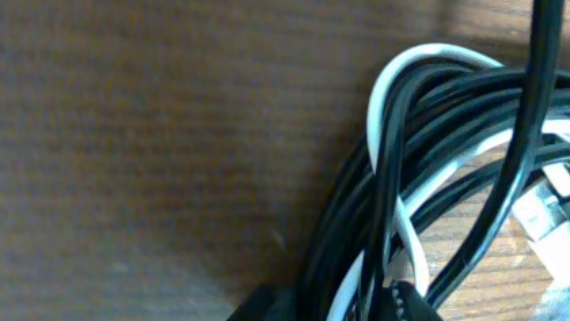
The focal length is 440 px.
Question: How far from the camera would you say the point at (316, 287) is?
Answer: About 9.0 cm.

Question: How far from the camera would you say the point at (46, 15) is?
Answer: About 7.2 cm.

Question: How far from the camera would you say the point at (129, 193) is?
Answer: About 8.4 cm.

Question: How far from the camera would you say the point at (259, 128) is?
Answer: About 8.6 cm.

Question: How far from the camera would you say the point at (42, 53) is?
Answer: About 7.3 cm.

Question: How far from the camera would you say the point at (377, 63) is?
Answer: About 8.8 cm.

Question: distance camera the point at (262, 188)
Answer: About 9.0 cm.

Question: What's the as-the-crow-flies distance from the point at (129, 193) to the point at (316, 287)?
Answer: About 4.0 cm.

